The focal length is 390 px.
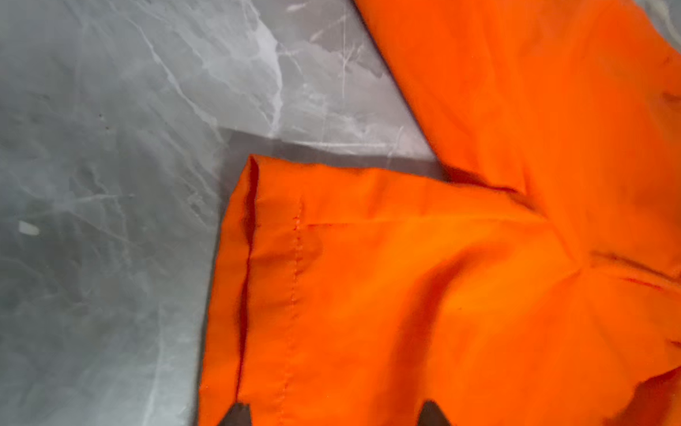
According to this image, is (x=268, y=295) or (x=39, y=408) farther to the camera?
(x=268, y=295)

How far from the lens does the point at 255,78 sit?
171 mm

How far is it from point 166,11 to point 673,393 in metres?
0.45

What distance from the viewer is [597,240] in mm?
315

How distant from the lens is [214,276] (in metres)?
0.15

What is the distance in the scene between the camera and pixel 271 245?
0.529 feet

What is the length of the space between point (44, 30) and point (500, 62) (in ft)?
0.68

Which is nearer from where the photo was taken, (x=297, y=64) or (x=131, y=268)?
(x=131, y=268)

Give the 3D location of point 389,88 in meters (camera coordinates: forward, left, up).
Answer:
(0.217, -0.027, 0.066)

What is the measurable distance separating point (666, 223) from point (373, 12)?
0.35m

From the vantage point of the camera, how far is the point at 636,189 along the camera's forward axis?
13.81 inches

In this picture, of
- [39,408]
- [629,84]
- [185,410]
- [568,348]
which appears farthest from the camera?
[629,84]

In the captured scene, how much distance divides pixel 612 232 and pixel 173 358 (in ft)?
1.14

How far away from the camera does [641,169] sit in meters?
0.35

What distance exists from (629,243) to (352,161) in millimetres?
293

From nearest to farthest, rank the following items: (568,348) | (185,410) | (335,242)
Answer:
(185,410) → (335,242) → (568,348)

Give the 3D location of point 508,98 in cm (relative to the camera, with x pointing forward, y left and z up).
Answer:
(22.2, -9.6, 6.2)

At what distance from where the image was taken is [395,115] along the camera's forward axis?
0.22 metres

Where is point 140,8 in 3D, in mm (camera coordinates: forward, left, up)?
(148, 78, 74)

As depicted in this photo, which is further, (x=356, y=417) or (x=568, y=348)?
(x=568, y=348)

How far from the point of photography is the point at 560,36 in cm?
30.9

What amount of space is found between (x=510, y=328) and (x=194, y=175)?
0.21 m

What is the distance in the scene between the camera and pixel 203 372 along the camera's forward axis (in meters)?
0.15
